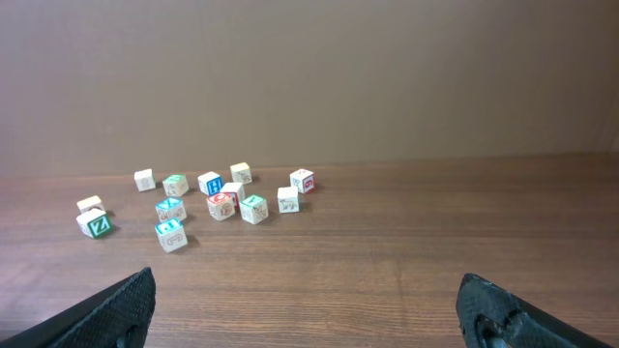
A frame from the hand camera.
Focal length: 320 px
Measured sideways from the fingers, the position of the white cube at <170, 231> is 18.0 centimetres left.
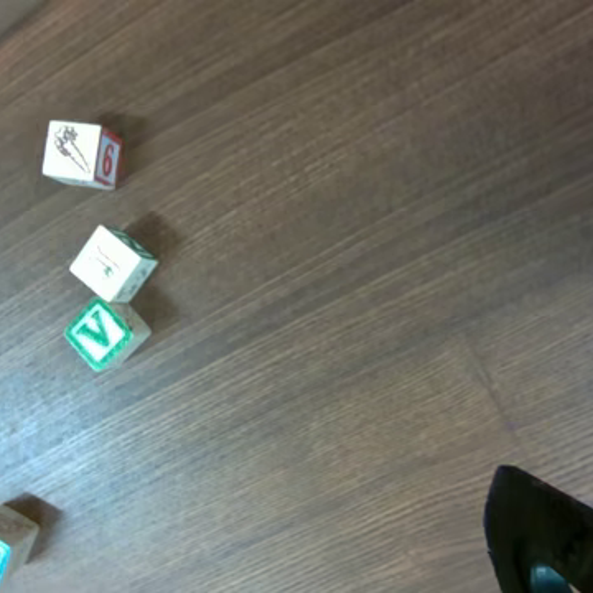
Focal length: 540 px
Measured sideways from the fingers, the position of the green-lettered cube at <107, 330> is 6.4 centimetres left.
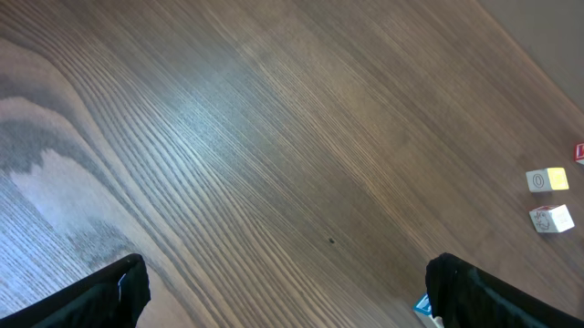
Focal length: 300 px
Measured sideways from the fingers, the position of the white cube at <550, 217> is 33.7 centimetres right.
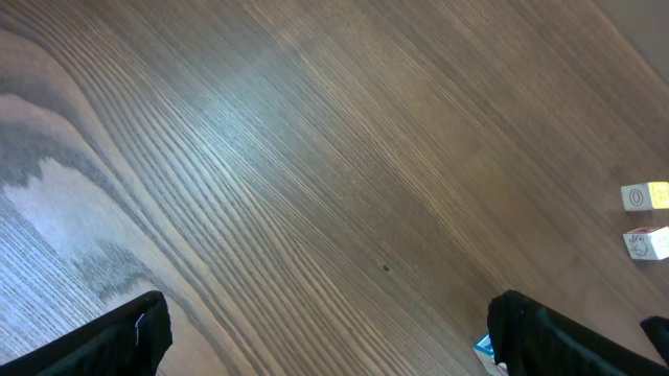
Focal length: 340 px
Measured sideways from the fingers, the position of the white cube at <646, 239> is 34.1 centimetres right.
